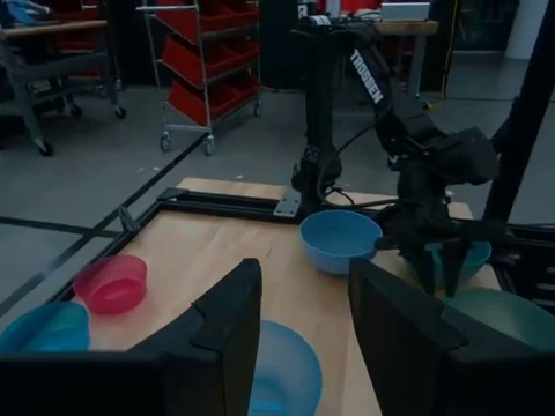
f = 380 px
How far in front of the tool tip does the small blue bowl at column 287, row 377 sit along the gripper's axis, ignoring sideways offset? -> 0.289 m
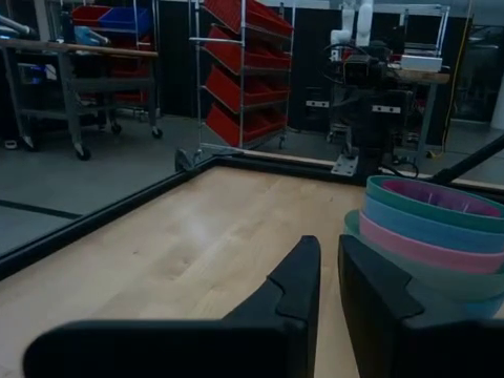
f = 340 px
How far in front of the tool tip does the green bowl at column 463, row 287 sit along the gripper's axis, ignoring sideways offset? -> 0.146 m
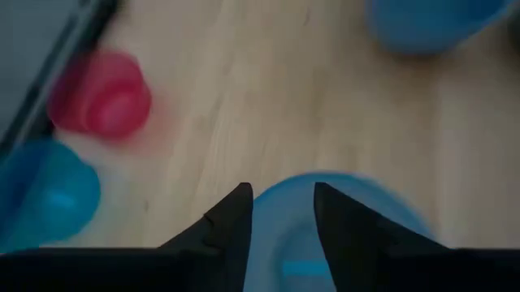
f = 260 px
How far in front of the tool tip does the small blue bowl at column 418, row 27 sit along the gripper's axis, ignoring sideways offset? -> 0.213 m
